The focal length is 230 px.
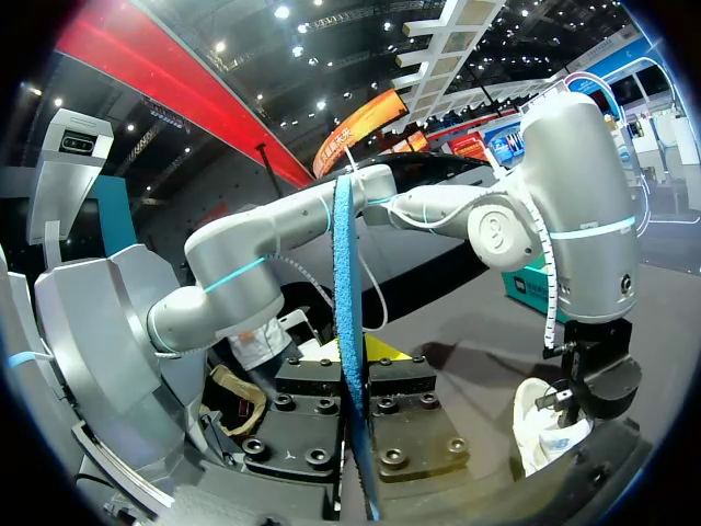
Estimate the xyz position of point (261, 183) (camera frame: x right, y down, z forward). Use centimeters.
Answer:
(-271.1, -198.1, 609.7)

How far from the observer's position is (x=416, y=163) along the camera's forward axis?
2564 millimetres

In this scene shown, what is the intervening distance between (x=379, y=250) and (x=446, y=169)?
1.295 metres

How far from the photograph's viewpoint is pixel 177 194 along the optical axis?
18.712 feet

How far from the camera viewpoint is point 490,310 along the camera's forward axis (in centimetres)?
66.9

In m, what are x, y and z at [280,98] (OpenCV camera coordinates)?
(-1.906, -3.940, 4.770)

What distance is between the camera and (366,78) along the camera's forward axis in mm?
5236

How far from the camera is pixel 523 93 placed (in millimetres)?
5178

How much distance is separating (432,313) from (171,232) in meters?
7.962

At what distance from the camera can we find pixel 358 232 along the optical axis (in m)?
2.613

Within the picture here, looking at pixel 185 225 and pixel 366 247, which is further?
pixel 185 225

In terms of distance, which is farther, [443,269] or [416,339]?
[443,269]

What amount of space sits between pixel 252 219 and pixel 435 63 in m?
7.436

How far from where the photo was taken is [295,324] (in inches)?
90.24

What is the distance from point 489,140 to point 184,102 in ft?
28.093

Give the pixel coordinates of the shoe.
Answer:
[544,433]

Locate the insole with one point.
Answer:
[345,319]

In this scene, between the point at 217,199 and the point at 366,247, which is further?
the point at 217,199

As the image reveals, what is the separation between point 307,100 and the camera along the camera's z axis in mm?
5244
